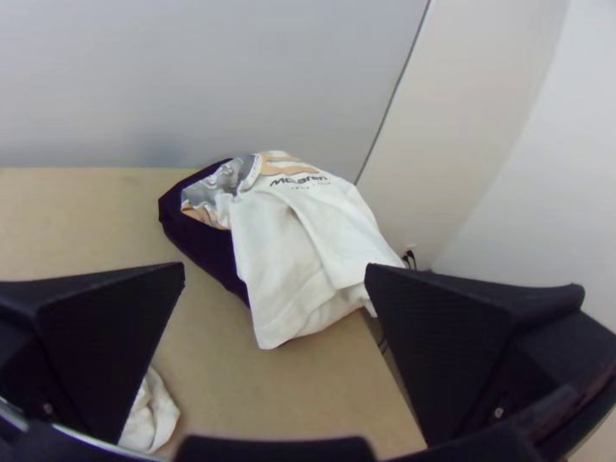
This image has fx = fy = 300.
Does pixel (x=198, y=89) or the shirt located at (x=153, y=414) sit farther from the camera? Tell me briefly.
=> Looks like pixel (x=198, y=89).
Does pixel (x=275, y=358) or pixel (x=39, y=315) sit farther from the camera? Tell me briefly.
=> Looks like pixel (x=275, y=358).
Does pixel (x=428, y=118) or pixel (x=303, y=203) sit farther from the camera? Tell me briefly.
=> Looks like pixel (x=428, y=118).
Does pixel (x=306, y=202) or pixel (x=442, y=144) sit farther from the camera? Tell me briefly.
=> Looks like pixel (x=442, y=144).
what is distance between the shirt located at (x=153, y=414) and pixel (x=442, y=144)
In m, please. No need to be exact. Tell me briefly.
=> Around 1.02 meters.
